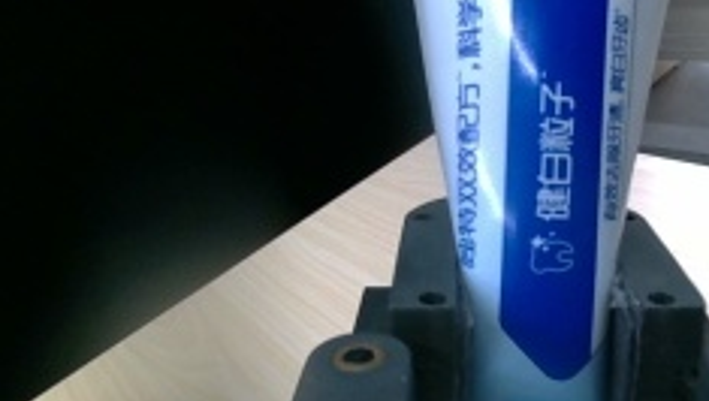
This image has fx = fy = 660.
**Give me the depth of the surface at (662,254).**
It's 3.3 inches away.

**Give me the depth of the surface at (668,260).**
It's 3.2 inches away.

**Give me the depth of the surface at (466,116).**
It's 3.0 inches away.

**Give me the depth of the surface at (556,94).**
It's 2.8 inches away.

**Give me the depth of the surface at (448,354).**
It's 3.0 inches away.

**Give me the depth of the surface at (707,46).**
It's 55.4 inches away.

